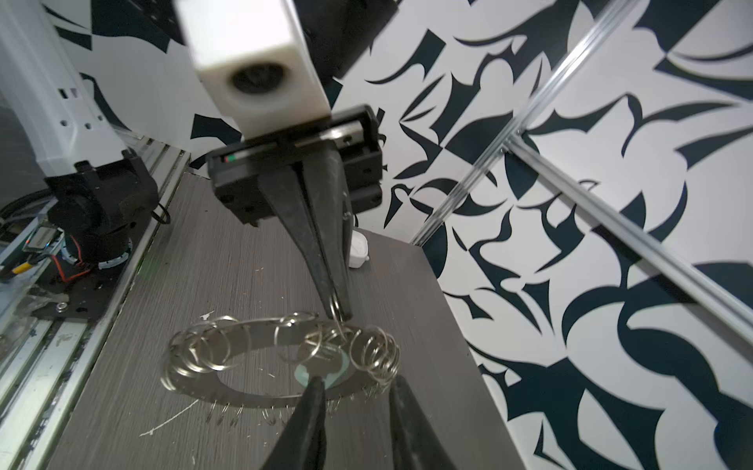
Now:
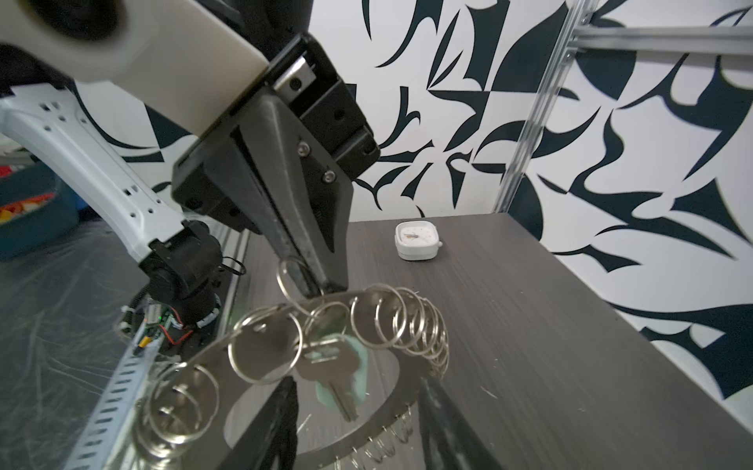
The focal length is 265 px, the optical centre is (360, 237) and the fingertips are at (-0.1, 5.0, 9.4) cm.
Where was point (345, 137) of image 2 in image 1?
[362, 185]
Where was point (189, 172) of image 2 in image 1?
[239, 178]
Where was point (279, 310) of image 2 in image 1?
[315, 319]
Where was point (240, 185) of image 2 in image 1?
[294, 213]
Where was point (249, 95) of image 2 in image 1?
[310, 132]
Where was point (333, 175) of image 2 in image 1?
[349, 215]
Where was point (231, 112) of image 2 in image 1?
[290, 139]
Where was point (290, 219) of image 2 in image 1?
[331, 259]
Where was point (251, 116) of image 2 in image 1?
[316, 162]
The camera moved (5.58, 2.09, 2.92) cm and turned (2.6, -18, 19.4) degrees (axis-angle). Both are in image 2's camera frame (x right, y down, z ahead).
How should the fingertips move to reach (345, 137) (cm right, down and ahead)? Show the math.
Same point in image 1: (362, 185)
Lens distortion: small
Without the rotation = (362, 185) rotated by (-2.6, 18, -19.4) degrees = (430, 183)
Parallax in x = 430 - 345 = 85 px
Pixels from centre = 430 - 360 = 70 px
Depth = (focal length × move right - pixels from centre × move ahead) / parallax = (265 × 5.58 - 70 × 2.92) / 85 = (1478.7 - 204.4) / 85 = 1274.3 / 85 = 15.0 cm
Right of the camera ≈ -0.8 cm
Down from the camera ≈ -5.4 cm
From the fingertips = (right, down, depth) - fingertips = (-0.8, -5.4, 15.0) - (-0.1, 5.0, 9.4) = (-0.7, -10.4, 5.6) cm
Between the fingers? no
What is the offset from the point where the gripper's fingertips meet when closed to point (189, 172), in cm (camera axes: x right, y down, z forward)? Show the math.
Same point in image 1: (239, 178)
Lens distortion: small
Without the rotation = (239, 178) rotated by (-2.6, 18, -19.4) degrees = (319, 221)
Parallax in x = 319 - 189 = 130 px
Pixels from centre = 319 - 360 = -41 px
Depth = (focal length × move right - pixels from centre × move ahead) / parallax = (265 × 5.58 - (-41) × 2.92) / 130 = (1478.7 - (-119.72)) / 130 = 1598.42 / 130 = 12.3 cm
Right of the camera ≈ -7.9 cm
Down from the camera ≈ -2.8 cm
From the fingertips = (right, down, depth) - fingertips = (-7.9, -2.8, 12.3) - (-0.1, 5.0, 9.4) = (-7.8, -7.8, 2.9) cm
Between the fingers? no
